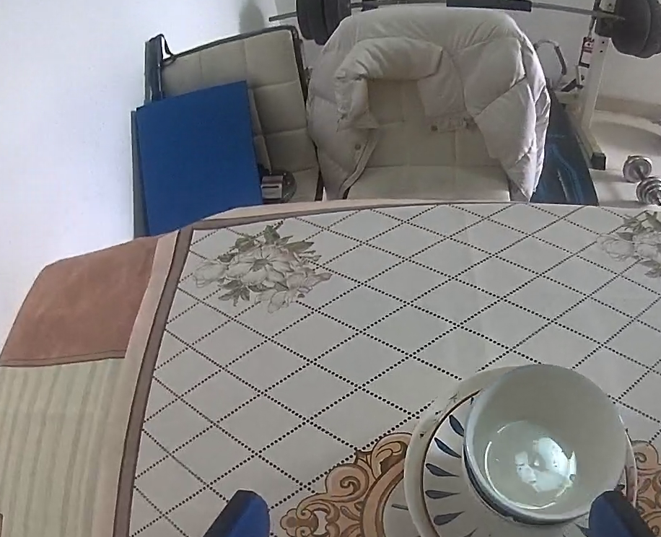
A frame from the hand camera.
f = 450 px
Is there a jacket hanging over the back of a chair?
Yes, a pale padded one.

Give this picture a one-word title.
Tableware

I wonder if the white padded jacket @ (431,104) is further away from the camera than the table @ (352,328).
yes

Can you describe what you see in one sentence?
A white bowl sits on stacked plates on a table with a patterned cloth, with a puffy jacket draped over a chair and weights in the background.

